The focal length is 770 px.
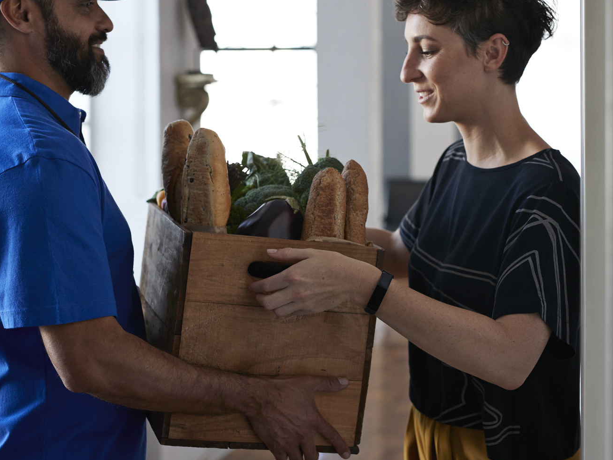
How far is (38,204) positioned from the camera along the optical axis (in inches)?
45.4

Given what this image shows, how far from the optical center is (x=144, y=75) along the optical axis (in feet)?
10.7

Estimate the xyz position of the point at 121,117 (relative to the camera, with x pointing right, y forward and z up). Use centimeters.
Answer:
(-77, 332, 47)

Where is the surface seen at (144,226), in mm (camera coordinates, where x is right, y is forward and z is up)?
(-722, 3553, 19)

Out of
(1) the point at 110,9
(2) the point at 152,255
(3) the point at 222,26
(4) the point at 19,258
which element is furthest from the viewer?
(3) the point at 222,26

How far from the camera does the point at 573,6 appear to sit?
7.13 meters

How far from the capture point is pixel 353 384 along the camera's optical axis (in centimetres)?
128

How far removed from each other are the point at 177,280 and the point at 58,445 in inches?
13.6

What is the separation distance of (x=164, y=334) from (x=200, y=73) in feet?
7.48

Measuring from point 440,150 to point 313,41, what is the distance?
1.57 metres

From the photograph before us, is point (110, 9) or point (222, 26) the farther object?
point (222, 26)

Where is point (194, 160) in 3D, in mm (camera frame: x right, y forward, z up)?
(-176, 1238, 111)

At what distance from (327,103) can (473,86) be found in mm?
4003

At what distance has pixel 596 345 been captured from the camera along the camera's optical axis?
77 cm

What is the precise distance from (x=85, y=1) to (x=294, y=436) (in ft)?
2.81

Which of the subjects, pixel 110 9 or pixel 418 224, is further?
pixel 110 9

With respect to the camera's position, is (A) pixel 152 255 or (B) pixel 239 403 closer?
(B) pixel 239 403

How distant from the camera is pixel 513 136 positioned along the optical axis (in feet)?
4.70

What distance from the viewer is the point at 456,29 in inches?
55.2

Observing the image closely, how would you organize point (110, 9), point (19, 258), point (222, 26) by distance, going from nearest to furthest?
point (19, 258), point (110, 9), point (222, 26)

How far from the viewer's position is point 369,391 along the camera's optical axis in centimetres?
473

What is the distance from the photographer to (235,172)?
1.41m

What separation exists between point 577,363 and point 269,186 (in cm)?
65
